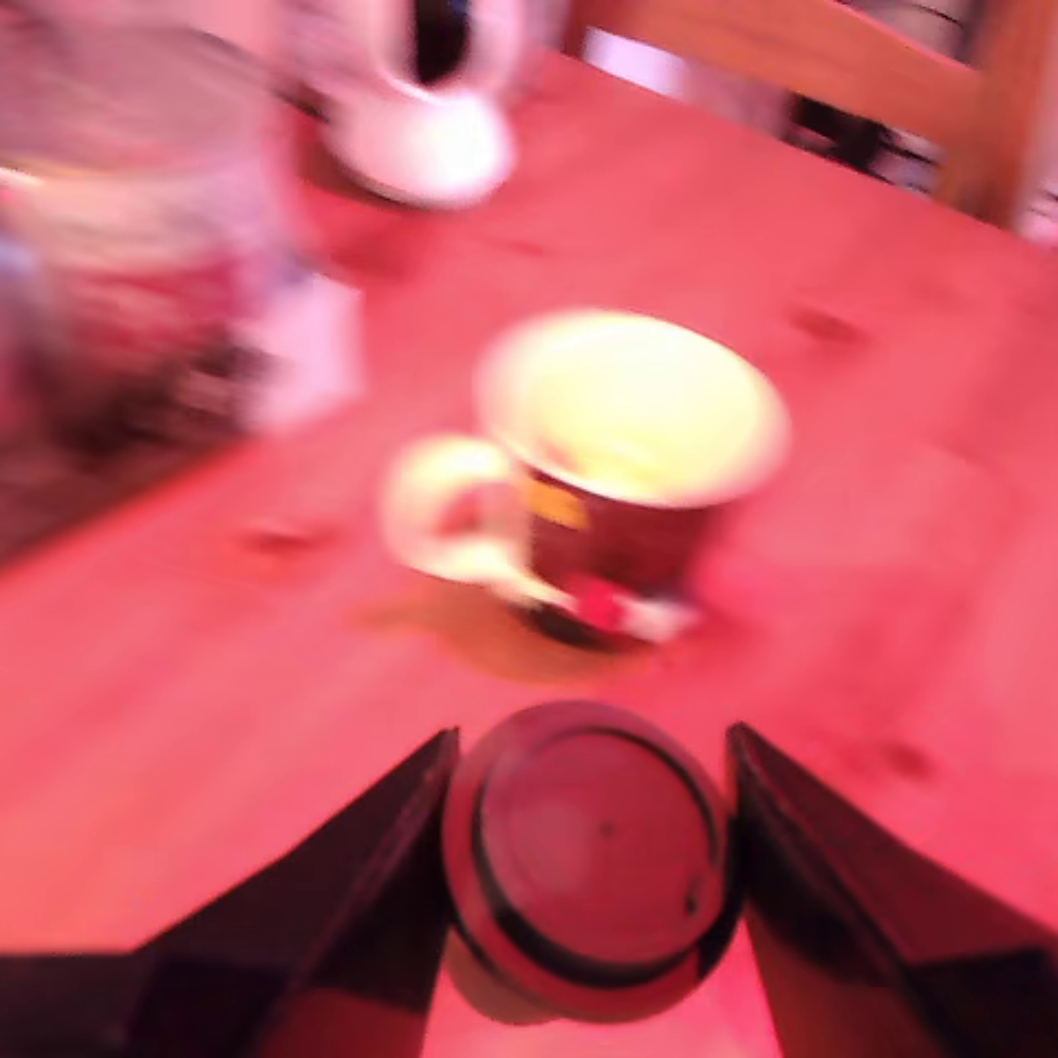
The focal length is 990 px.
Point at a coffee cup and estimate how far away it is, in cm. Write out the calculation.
Pixel: (627, 428)
Edges: (511, 600), (666, 323)
Span in pixels = √((666 − 511)² + (600 − 323)²) = 317 px
Actual span ≈ 10.1 cm
Distance = focal length × actual span ÷ span in pixels = 990 × 10.1 ÷ 317 = 31.5 cm
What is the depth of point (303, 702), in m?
0.299
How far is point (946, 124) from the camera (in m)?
0.657
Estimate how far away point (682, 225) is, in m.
0.512
